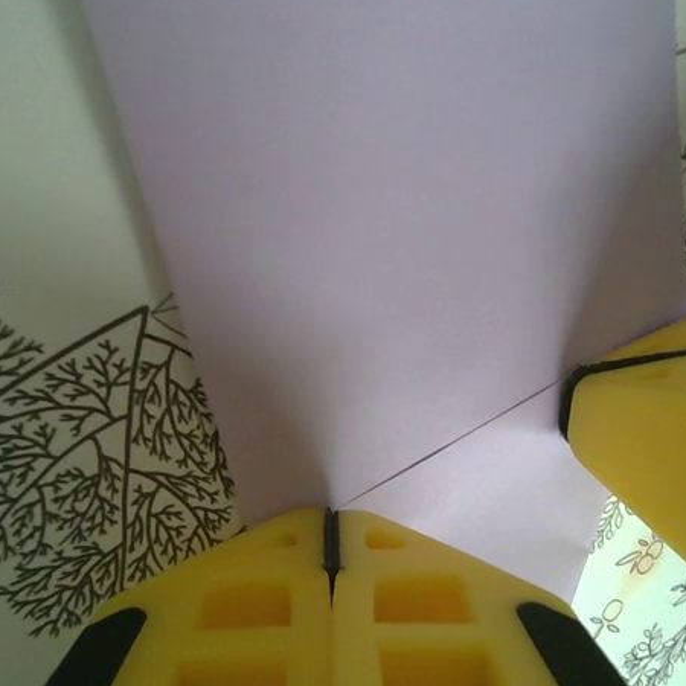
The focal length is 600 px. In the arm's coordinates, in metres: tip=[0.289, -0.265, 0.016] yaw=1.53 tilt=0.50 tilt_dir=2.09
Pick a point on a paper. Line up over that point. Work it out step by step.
Paper: pixel (406, 215)
Where the gripper would land: (325, 534)
Error right in the image: about 0.014 m
Error up in the image: about 0.051 m
Image right, in the arm's axes = (cos(yaw), sin(yaw)) = (cos(1.53), sin(1.53)) = (0.041, 0.999)
Image up, in the arm's axes = (-sin(yaw), cos(yaw)) = (-0.999, 0.041)
Move = error right * image right + error up * image up = 0.014 * (0.041, 0.999) + 0.051 * (-0.999, 0.041) = (-0.050, 0.016) m
New position = tip + move = (0.289, -0.265) + (-0.050, 0.016) = (0.239, -0.249) m
Distance to move = sqrt((-0.050)^2 + 0.016^2) = 0.052 m
Lined up already (within 0.02 m)? 0.052 >= 0.02, so no
